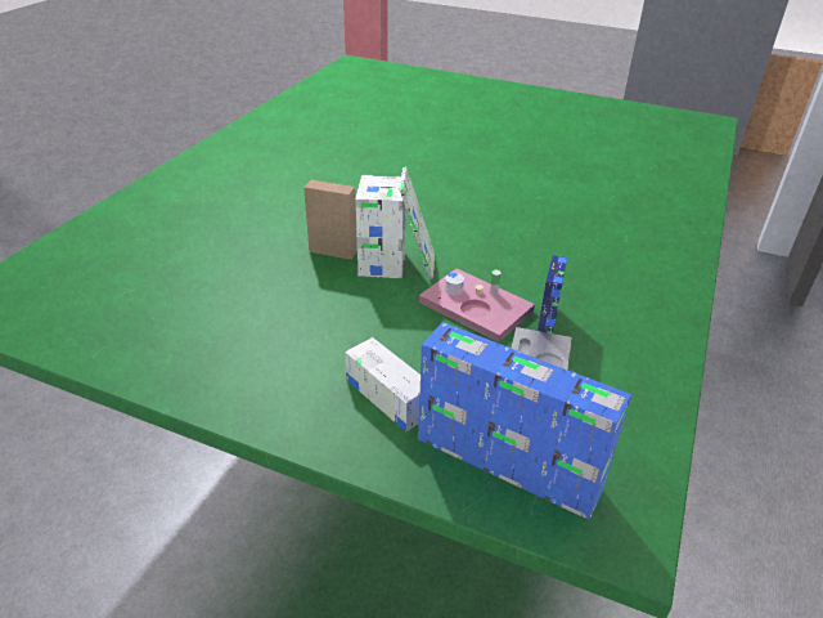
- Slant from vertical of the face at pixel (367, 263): 0 deg
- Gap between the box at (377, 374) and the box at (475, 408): 0.2 in
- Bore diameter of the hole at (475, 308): 1.8 in
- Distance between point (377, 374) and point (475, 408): 6.1 in
